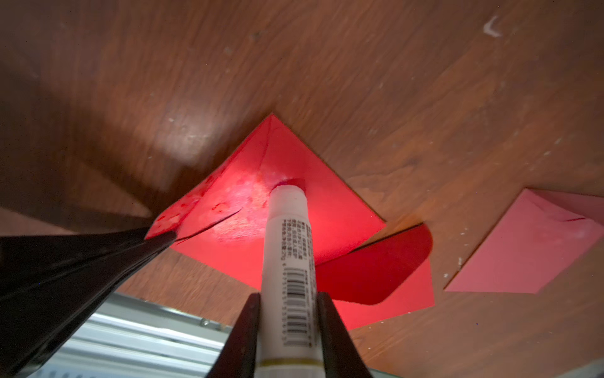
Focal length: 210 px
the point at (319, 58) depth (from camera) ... 0.101 m
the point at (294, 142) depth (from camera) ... 0.119 m
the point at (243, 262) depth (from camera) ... 0.161 m
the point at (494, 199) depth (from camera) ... 0.156 m
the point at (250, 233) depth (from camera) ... 0.147 m
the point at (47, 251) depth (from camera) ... 0.094 m
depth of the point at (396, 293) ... 0.200 m
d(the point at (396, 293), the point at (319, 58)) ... 0.200 m
